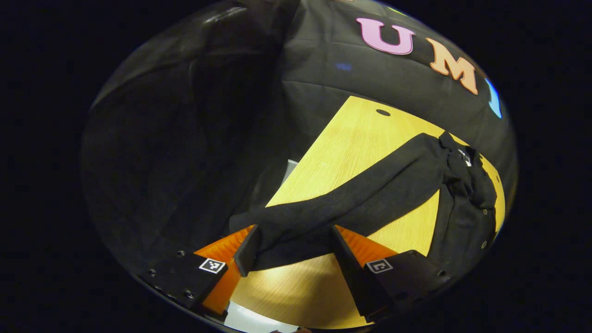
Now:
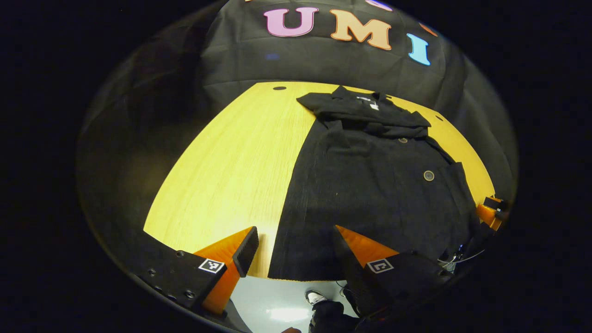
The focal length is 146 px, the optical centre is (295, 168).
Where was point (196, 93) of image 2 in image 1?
[273, 86]
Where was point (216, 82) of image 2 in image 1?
[297, 80]
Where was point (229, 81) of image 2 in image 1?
[313, 84]
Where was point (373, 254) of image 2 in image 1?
on the gripper
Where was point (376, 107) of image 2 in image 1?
[469, 165]
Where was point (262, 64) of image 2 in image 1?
[355, 74]
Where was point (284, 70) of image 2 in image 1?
[377, 89]
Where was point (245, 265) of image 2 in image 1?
on the gripper
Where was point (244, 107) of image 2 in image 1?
[358, 128]
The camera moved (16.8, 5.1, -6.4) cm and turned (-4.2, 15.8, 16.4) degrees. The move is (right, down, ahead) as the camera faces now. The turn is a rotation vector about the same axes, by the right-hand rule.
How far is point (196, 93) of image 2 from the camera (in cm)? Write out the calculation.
In image 1: (273, 86)
Lens distortion: too large to triangulate
Depth ≈ 64.3 cm
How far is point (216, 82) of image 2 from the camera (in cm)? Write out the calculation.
In image 1: (297, 80)
Lens distortion: too large to triangulate
Depth ≈ 67.0 cm
